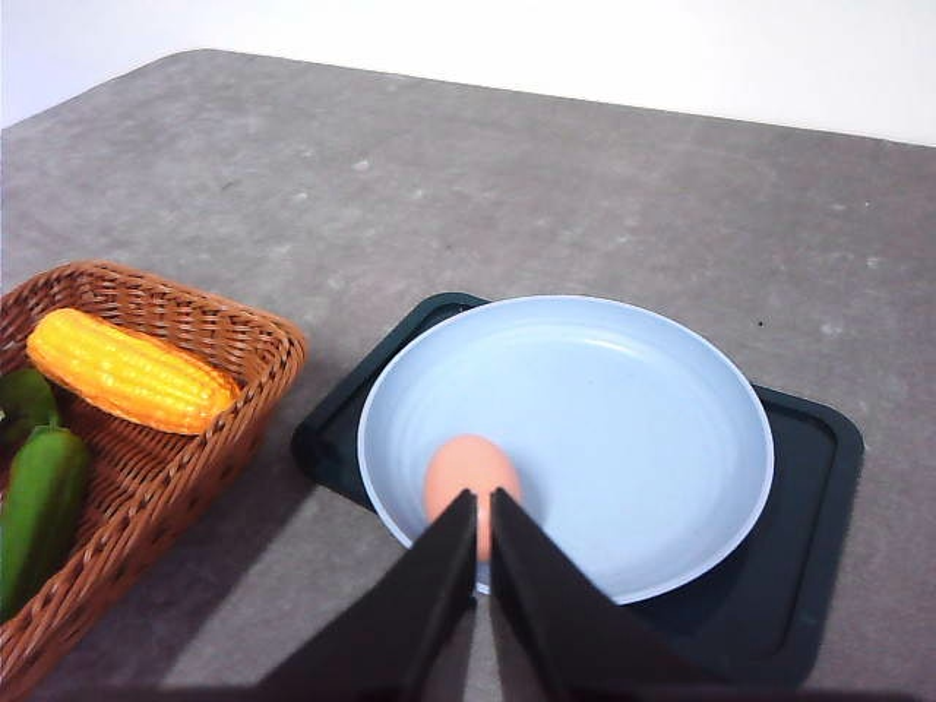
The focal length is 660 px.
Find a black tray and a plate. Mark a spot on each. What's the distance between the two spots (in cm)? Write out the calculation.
Black tray: at (746, 620), depth ≈ 27.4 cm
Plate: at (632, 430), depth ≈ 34.7 cm
Gap in the image plane ≈ 7.5 cm
Depth gap = 34.7 − 27.4 = 7.3 cm
Straight-line distance = √(gap in the image plane² + depth gap²) = √(7.5² + 7.3²) = 10.5 cm
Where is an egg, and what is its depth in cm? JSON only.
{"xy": [470, 461], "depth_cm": 29.3}
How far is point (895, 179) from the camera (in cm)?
53.0
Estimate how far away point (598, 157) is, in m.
0.588
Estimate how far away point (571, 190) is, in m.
0.547
